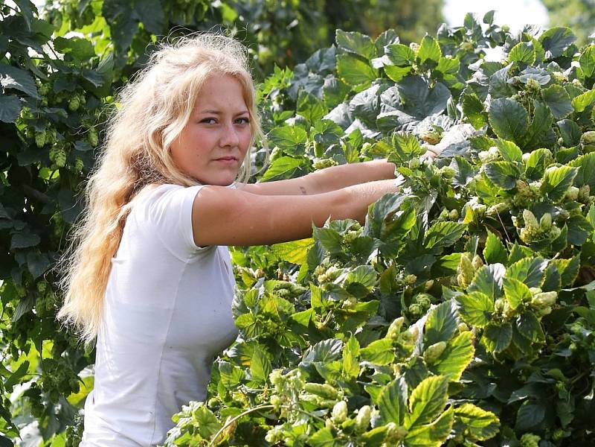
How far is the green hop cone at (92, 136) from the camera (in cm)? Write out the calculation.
Opposite edges: (92, 126), (93, 146)
True size: about 3.4 cm
Apparent size = sqrt((93 - 92)^2 + (146 - 126)^2) = 20 px
Focal length: about 3030 px
Depth = focal length * true size / apparent size = 3030 * 3.4 / 20 = 515.1 cm
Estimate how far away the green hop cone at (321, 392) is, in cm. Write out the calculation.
Opposite edges: (305, 384), (337, 396)
True size: about 4.8 cm
Apparent size = sqrt((337 - 305)^2 + (396 - 384)^2) = 34 px
Depth = focal length * true size / apparent size = 3030 * 4.8 / 34 = 427.8 cm
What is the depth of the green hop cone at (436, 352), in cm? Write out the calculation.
Opposite edges: (444, 341), (425, 362)
True size: about 3.9 cm
Apparent size = sqrt((444 - 425)^2 + (362 - 341)^2) = 28 px
Depth = focal length * true size / apparent size = 3030 * 3.9 / 28 = 422.0 cm
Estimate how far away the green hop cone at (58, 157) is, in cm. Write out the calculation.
Opposite edges: (58, 145), (58, 167)
True size: about 3.6 cm
Apparent size = 167 - 145 = 22 px
Depth = focal length * true size / apparent size = 3030 * 3.6 / 22 = 495.8 cm
